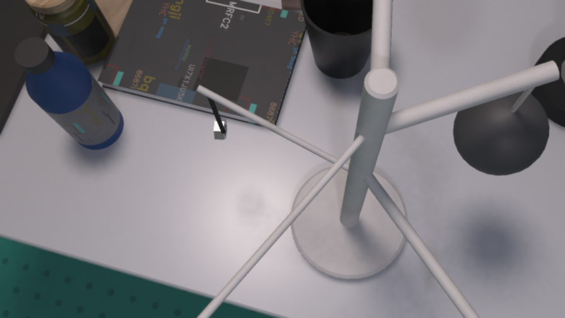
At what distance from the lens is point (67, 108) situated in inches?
21.13

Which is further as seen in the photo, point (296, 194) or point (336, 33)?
point (336, 33)

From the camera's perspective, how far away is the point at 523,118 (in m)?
0.388

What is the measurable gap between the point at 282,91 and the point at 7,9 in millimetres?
361

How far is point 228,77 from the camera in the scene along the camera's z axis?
64.0 cm

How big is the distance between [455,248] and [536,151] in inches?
8.10

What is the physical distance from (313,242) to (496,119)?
0.800 feet

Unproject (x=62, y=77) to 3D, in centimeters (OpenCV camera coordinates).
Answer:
(-20.1, -7.5, 51.6)

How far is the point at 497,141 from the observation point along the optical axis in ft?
1.282

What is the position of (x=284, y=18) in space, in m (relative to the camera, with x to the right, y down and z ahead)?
(0.003, -0.165, 0.663)

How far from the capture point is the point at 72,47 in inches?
24.81

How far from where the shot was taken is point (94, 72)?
0.670m

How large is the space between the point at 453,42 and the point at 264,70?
0.223m

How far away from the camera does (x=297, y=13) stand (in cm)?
66.4

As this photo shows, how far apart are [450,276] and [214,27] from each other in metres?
0.381

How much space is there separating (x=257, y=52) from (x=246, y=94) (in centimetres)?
5.6

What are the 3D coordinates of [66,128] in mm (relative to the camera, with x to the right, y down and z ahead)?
(-222, -31, 581)

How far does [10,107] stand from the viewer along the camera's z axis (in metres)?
0.652

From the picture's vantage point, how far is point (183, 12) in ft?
2.207
